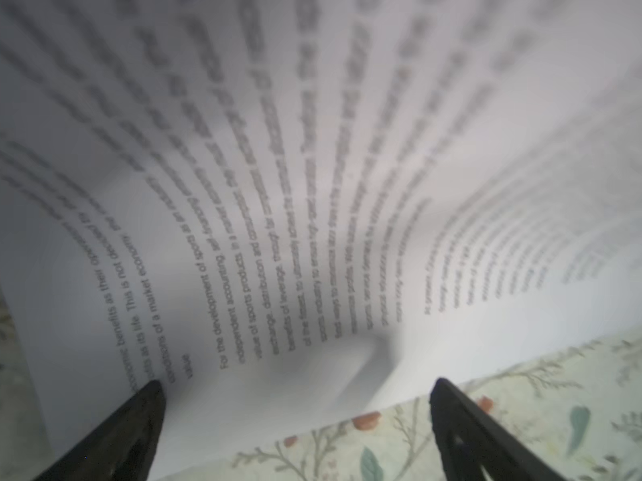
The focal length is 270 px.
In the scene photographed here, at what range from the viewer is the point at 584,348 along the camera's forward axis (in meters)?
0.142

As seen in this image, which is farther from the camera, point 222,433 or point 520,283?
point 520,283

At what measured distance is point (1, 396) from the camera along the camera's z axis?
79 millimetres

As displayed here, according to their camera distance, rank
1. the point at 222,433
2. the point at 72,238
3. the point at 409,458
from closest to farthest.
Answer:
the point at 72,238
the point at 222,433
the point at 409,458

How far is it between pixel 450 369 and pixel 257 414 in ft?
0.276

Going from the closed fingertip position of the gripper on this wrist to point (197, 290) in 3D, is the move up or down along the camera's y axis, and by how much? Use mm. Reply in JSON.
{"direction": "up", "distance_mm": 35}

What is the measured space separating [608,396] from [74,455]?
8.82 inches

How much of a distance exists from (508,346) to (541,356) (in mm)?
20

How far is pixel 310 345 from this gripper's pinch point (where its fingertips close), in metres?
0.018

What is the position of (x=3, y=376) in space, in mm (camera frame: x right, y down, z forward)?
(-104, 42, 78)

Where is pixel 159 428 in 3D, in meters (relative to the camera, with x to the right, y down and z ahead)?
(-0.055, 0.059, 0.086)

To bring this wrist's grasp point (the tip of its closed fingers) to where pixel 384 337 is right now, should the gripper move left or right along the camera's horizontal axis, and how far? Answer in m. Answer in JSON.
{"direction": "right", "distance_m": 0.035}

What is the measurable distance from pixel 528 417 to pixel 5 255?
22.0 centimetres

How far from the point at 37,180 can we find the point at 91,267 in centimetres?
2.8

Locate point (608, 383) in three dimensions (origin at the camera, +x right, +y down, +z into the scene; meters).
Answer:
(0.143, 0.067, 0.150)

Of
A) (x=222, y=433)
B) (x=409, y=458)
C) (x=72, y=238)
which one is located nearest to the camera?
(x=72, y=238)

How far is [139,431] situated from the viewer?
0.075 m

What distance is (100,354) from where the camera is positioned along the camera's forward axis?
0.085 m

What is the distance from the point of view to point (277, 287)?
98mm

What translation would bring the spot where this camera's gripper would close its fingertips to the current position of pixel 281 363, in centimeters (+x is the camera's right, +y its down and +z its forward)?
(-0.6, -0.7, 0.9)

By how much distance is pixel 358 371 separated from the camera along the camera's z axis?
112 millimetres

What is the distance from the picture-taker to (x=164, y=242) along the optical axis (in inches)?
3.38

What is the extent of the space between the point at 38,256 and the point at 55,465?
0.056 m

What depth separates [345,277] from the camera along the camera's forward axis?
0.104m

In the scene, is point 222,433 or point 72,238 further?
point 222,433

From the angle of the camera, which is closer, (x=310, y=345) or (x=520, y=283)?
(x=310, y=345)

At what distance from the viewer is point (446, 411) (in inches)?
3.50
